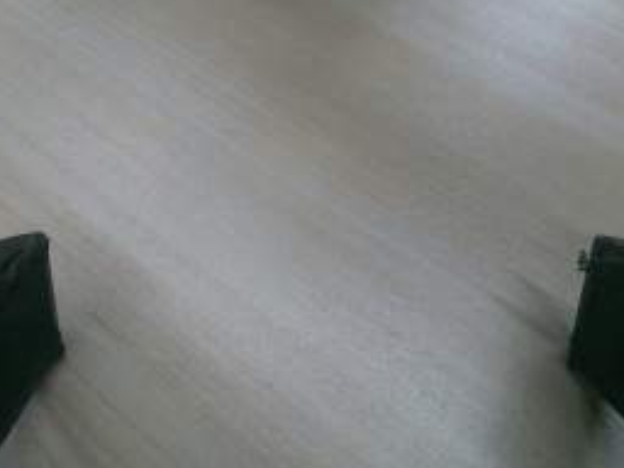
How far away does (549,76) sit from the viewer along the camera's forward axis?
0.427 feet

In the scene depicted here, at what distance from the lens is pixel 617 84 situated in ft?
0.429

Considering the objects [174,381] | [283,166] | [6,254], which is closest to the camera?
[6,254]

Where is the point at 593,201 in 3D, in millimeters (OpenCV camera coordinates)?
(59, -7, 117)

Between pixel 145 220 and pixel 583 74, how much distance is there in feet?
0.354

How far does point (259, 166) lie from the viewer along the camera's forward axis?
114 millimetres

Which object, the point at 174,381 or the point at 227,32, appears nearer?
the point at 174,381

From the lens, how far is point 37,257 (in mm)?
73

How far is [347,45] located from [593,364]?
0.087m

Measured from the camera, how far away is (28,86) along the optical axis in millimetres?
118

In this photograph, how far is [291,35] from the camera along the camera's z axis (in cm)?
13.0

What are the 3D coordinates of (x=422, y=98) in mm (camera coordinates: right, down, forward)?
(25, -31, 125)

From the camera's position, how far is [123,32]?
127mm

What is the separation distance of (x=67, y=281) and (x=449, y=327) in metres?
0.074

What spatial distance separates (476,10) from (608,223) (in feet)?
0.204

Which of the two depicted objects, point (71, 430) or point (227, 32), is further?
point (227, 32)

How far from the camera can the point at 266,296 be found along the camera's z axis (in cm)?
10.2

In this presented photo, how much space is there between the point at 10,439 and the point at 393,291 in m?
0.074

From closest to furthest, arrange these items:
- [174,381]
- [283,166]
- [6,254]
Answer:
[6,254], [174,381], [283,166]

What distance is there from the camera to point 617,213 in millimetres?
116

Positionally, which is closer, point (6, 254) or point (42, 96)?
point (6, 254)

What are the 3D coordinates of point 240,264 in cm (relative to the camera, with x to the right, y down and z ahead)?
(-1.4, 0.6, 10.4)

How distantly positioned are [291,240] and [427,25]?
6.8 centimetres
